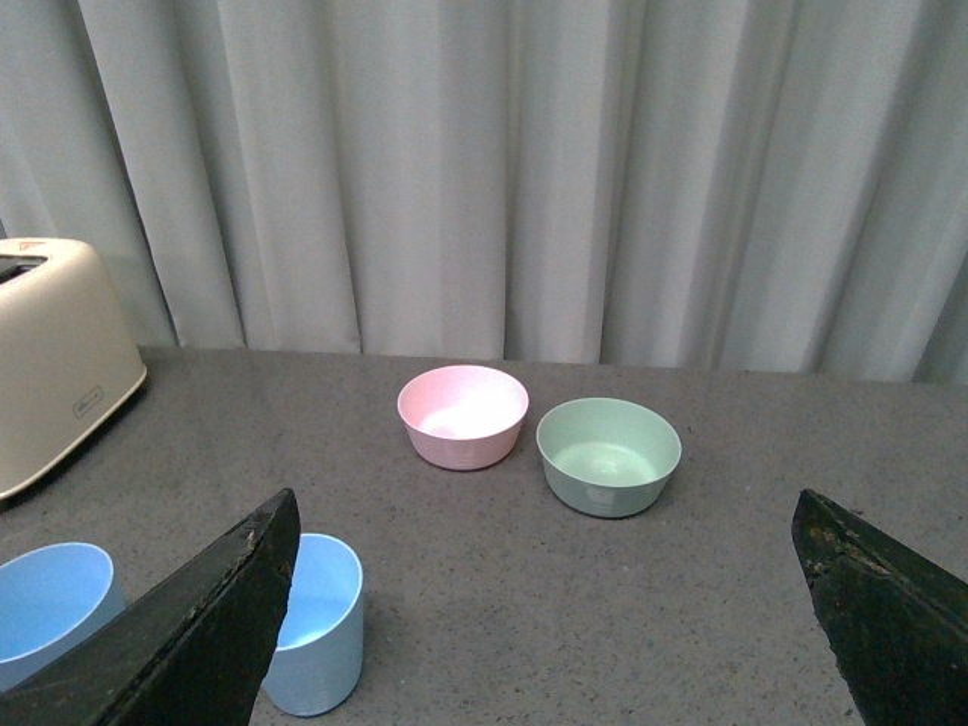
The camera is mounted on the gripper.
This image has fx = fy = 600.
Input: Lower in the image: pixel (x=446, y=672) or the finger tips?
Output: Pixel (x=446, y=672).
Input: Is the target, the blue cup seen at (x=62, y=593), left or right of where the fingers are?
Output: Left.
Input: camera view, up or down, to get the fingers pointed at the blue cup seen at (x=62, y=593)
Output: Down.
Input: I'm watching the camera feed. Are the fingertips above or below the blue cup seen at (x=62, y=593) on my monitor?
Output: Above.
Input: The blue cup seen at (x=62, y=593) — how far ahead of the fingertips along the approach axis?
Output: ~16.6cm.
